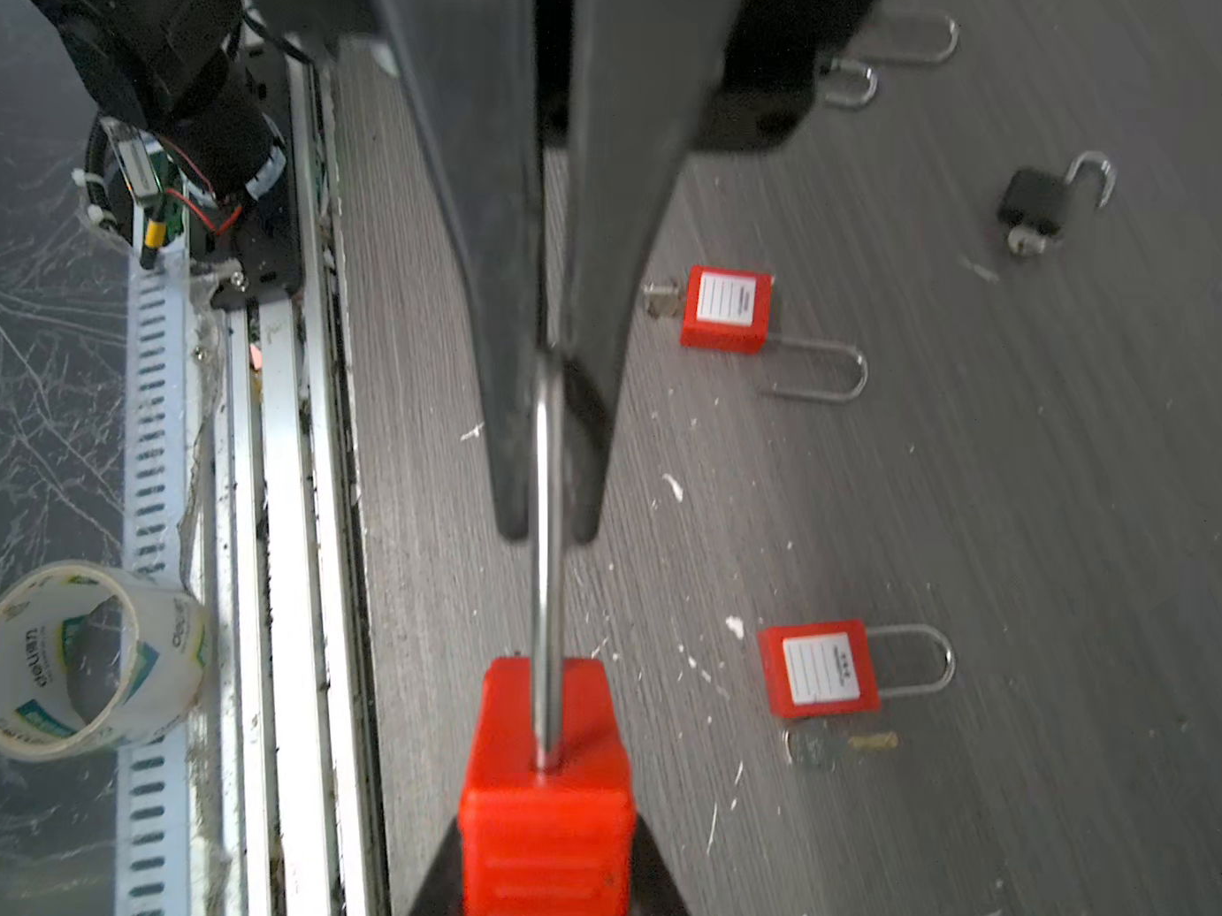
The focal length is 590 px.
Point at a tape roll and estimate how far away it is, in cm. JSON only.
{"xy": [27, 720], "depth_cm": 29.1}
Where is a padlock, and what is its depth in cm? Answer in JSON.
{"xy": [1035, 196], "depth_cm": 33.7}
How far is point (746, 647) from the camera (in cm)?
30.2
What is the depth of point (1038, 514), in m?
0.30
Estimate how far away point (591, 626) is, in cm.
31.2
